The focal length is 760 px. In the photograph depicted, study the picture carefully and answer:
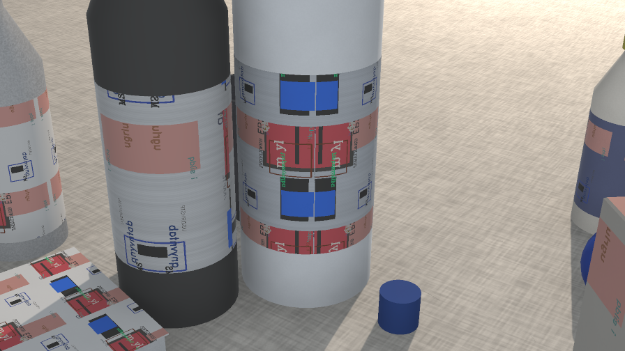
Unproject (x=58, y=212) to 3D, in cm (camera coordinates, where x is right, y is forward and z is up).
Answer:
(-18.1, 53.9, -2.6)

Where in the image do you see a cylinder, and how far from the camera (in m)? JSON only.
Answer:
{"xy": [399, 306], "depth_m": 0.451}

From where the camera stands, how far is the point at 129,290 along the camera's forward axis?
0.462m

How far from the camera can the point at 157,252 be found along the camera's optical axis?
1.439 feet

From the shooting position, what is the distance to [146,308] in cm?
46.0

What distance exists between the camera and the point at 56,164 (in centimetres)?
53.2

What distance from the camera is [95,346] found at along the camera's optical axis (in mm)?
414

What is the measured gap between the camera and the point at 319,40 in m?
0.407

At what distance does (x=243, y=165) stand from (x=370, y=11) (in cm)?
12.1

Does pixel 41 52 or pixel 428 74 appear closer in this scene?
pixel 428 74

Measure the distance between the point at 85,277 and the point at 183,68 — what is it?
0.532 feet

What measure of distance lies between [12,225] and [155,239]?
0.458ft

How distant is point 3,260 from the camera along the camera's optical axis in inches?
20.78

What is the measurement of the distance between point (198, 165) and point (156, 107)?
42 millimetres

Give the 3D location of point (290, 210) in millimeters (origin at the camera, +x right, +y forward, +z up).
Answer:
(-13, 453, -21)

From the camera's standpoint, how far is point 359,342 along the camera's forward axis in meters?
0.452

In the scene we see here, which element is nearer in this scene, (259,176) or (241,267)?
(259,176)

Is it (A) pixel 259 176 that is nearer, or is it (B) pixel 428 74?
(A) pixel 259 176
